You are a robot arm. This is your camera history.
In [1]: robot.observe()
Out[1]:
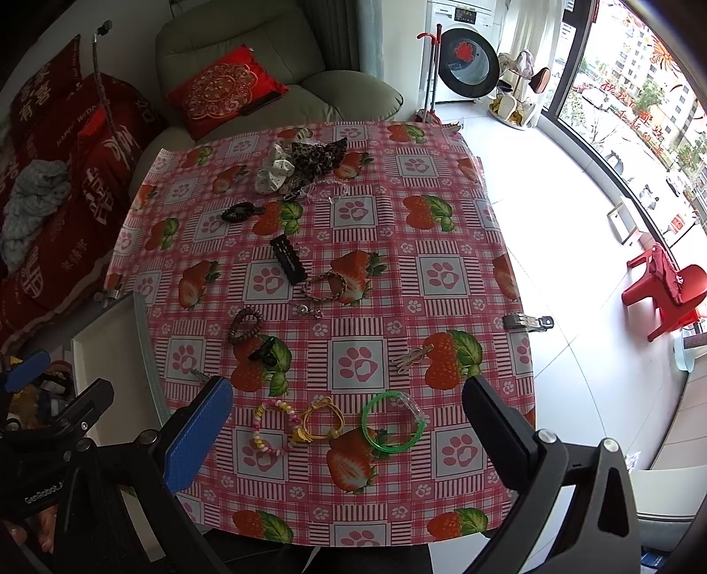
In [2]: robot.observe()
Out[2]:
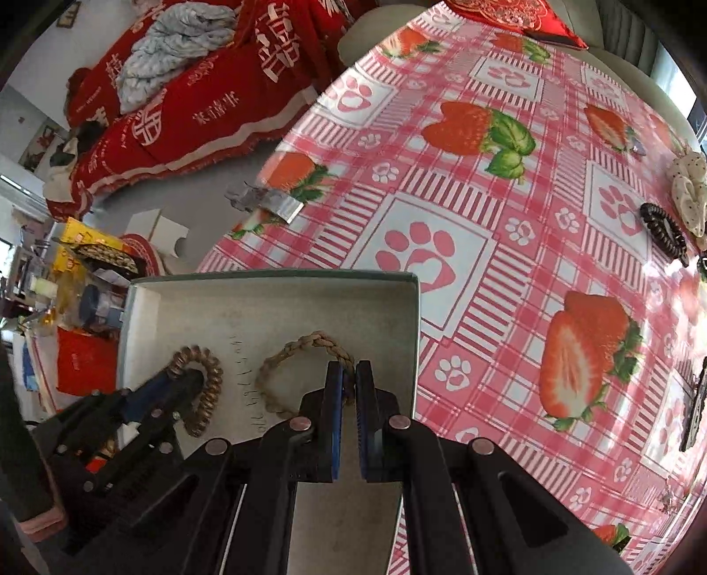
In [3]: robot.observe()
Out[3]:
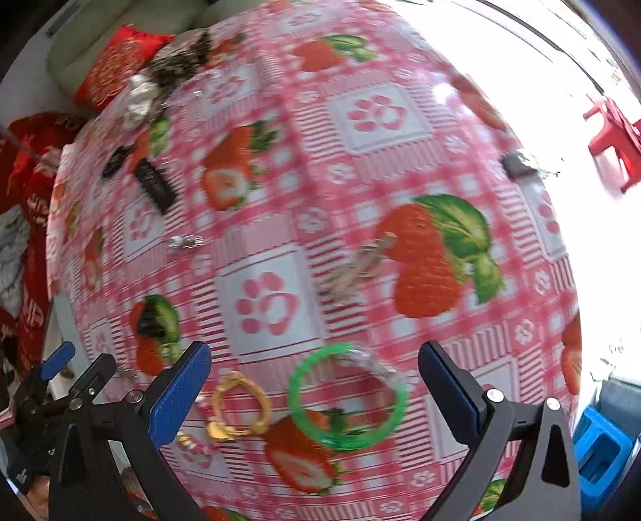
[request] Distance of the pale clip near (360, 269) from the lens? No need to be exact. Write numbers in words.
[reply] one hundred fifty-seven millimetres
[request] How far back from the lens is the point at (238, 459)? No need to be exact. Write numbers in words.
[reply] one hundred sixty-four millimetres
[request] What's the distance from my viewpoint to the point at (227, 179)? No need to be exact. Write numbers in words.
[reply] one hundred ninety-one millimetres
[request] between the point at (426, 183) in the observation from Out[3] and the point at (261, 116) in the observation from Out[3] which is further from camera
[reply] the point at (261, 116) in the observation from Out[3]
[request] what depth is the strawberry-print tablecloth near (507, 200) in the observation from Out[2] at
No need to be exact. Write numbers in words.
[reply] one hundred forty-three millimetres
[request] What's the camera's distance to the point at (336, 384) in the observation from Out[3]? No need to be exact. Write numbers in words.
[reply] one hundred fifty-three millimetres
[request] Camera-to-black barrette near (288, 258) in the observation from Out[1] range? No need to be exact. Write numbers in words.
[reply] three hundred ninety-one millimetres
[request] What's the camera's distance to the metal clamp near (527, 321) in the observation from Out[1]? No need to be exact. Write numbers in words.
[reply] three hundred forty-one millimetres
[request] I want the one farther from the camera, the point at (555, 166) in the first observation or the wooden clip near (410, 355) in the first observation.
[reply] the point at (555, 166) in the first observation
